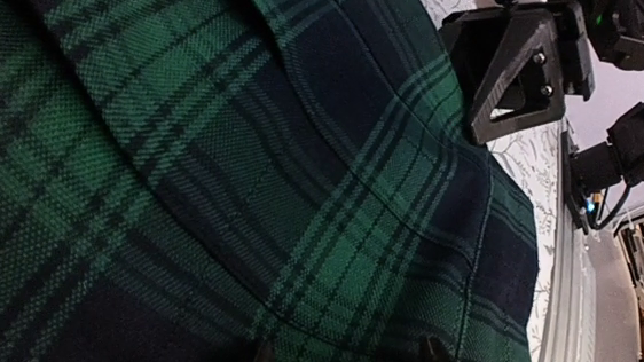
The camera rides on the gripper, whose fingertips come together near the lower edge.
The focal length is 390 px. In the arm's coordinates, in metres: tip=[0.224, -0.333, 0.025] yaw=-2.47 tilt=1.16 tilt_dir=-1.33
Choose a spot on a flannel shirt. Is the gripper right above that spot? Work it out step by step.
Flannel shirt: pixel (229, 162)
Spot straight below the gripper: (333, 355)
Gap right in the picture: about -0.039 m
Gap up in the picture: about 0.043 m
Picture right, in the arm's axes = (cos(yaw), sin(yaw)) = (cos(-2.47), sin(-2.47)) = (-0.783, -0.622)
Picture up, in the arm's axes = (-sin(yaw), cos(yaw)) = (0.622, -0.783)
Move = gap right * picture right + gap up * picture up = -0.039 * (-0.783, -0.622) + 0.043 * (0.622, -0.783) = (0.057, -0.009) m
Goal = tip + move = (0.224, -0.333) + (0.057, -0.009) = (0.281, -0.342) m
Length of the move = sqrt(0.057^2 + (-0.009)^2) = 0.058 m
Lined up (within 0.02 m)? 0.058 >= 0.02, so no
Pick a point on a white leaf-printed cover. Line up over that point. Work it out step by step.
White leaf-printed cover: pixel (527, 154)
Spot straight below the gripper: (333, 355)
Gap right in the picture: about 0.273 m
Gap up in the picture: about 0.186 m
Picture right, in the arm's axes = (cos(yaw), sin(yaw)) = (cos(-2.47), sin(-2.47)) = (-0.783, -0.622)
Picture up, in the arm's axes = (-sin(yaw), cos(yaw)) = (0.622, -0.783)
Move = gap right * picture right + gap up * picture up = 0.273 * (-0.783, -0.622) + 0.186 * (0.622, -0.783) = (-0.098, -0.315) m
Goal = tip + move = (0.224, -0.333) + (-0.098, -0.315) = (0.126, -0.648) m
Length of the move = sqrt((-0.098)^2 + (-0.315)^2) = 0.330 m
Lined up already (within 0.02 m)? 0.330 >= 0.02, so no
